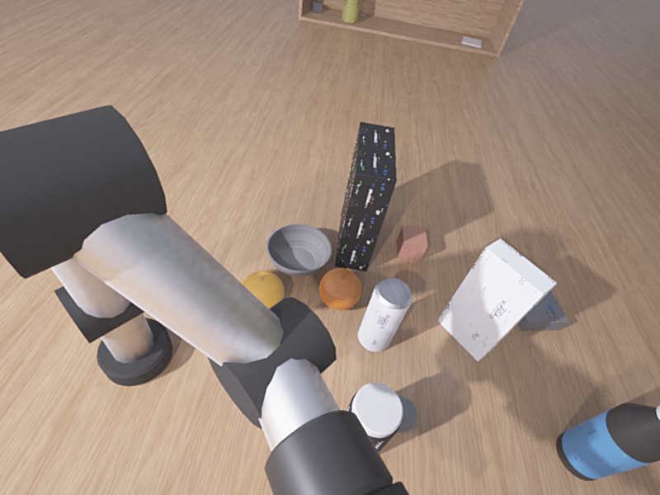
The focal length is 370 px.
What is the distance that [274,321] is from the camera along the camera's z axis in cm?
27.1

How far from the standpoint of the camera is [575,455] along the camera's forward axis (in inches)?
19.24

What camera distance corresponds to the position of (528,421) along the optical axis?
54.4 cm

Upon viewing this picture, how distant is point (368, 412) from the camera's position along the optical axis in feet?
1.36

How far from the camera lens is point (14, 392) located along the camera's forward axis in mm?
481

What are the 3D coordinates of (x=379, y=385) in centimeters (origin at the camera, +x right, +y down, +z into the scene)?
(5.9, 16.4, 43.6)

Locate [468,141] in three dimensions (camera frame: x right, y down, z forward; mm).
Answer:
(407, -312, 1079)

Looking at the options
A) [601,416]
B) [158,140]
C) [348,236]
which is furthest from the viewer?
[158,140]

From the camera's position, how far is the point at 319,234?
2.267ft

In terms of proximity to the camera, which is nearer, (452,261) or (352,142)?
(452,261)

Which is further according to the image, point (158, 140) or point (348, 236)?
point (158, 140)

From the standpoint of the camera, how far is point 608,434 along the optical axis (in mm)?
442

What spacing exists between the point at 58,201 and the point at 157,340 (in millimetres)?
396

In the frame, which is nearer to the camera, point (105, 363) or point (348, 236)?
point (105, 363)

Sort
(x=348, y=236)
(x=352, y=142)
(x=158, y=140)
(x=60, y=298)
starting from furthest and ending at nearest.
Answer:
(x=352, y=142) → (x=158, y=140) → (x=348, y=236) → (x=60, y=298)

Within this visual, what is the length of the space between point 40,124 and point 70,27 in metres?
1.47

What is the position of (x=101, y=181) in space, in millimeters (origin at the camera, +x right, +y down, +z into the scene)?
(-112, -32, 180)

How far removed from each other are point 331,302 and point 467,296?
21.2 centimetres

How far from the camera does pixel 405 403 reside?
49.2cm

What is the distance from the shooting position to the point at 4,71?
1003mm

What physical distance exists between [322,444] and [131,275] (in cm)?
14.6

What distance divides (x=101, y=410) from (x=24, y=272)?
1.292ft

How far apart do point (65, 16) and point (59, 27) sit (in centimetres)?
10.4
